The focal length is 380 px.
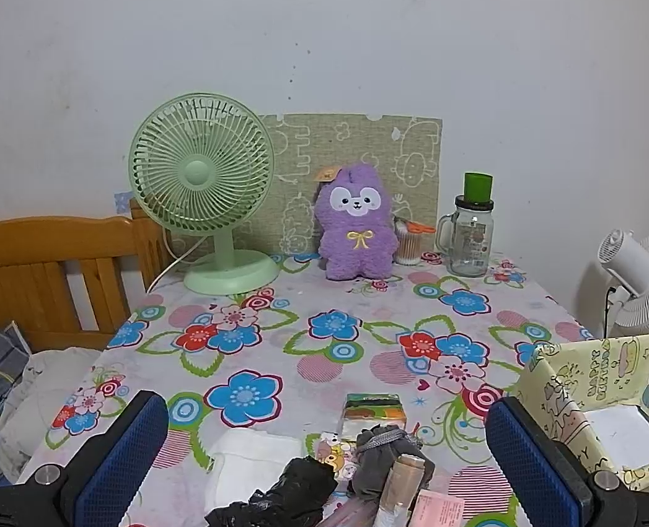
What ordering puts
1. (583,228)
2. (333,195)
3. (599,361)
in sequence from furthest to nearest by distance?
(583,228), (333,195), (599,361)

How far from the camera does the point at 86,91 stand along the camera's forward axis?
643mm

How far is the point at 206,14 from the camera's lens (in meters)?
0.610

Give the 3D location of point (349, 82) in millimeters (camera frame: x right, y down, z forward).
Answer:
(47, -352, 679)

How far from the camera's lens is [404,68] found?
671 millimetres

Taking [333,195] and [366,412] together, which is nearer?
[366,412]

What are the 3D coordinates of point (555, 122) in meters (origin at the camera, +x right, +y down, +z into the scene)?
(0.519, -0.325, 0.707)

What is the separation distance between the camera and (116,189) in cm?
72.6

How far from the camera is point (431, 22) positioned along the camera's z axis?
2.081ft

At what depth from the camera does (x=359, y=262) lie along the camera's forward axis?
25.84 inches

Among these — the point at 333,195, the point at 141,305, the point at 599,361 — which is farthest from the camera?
the point at 333,195

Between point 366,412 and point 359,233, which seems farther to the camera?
point 359,233

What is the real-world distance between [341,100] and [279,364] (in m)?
0.510

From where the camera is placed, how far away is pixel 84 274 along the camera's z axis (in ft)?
2.480

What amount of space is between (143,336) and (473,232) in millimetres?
569

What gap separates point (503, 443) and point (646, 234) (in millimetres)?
1136

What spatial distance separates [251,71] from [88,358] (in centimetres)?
60.7

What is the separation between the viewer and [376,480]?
232 millimetres

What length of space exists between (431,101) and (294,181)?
1.056 ft

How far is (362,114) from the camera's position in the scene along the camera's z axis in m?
0.703

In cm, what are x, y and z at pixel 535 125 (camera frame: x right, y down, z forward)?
(46.1, -31.1, 71.1)

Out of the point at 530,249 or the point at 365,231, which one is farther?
the point at 530,249

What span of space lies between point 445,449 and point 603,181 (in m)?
0.830
